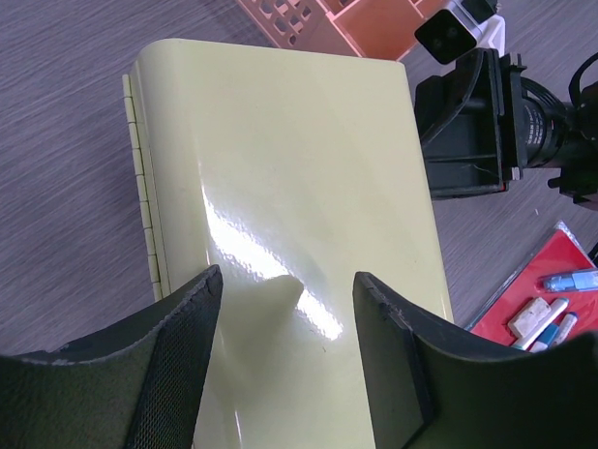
Question: Which sits closer to the camera, the spot at pixel 557,180 or the spot at pixel 316,146, in this frame? Tell me briefly.
Answer: It's the spot at pixel 316,146.

Question: Which sits closer to the camera, the spot at pixel 114,427 or the spot at pixel 373,42, in this frame? Tell me briefly.
Answer: It's the spot at pixel 114,427.

Question: Which sits closer to the camera, the spot at pixel 289,198 or the spot at pixel 242,17, in this frame? Tell me briefly.
Answer: It's the spot at pixel 289,198.

Question: Tell me the distance from the viewpoint to the spot at pixel 413,215. Give it in cm. Tell me briefly.
Answer: About 20.3cm from the camera.

